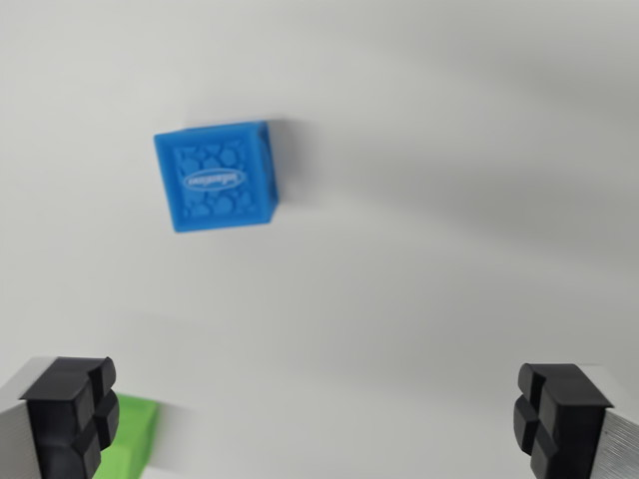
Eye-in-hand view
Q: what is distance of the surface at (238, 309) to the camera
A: 14 in.
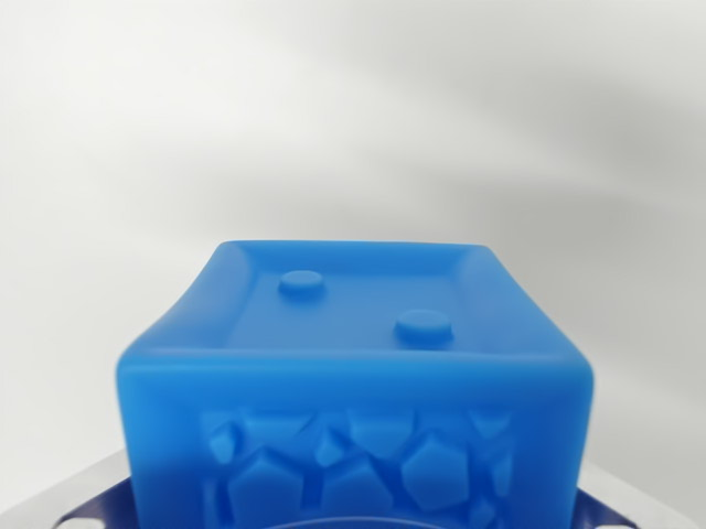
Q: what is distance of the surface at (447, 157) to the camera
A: 9 in.
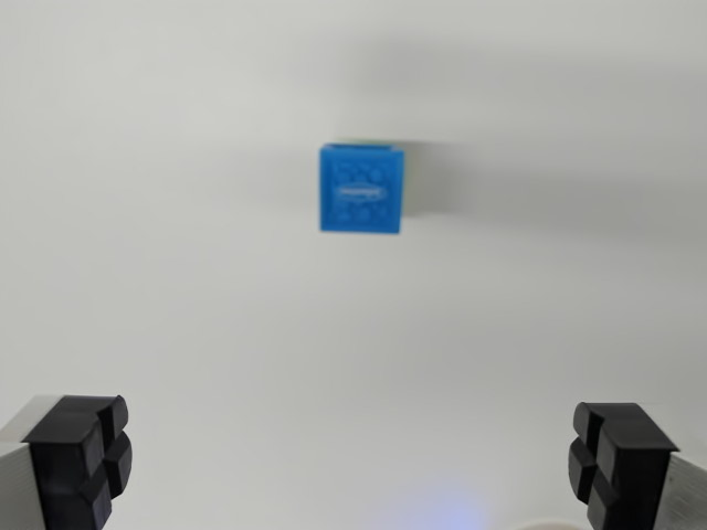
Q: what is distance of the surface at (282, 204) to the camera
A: 18 in.
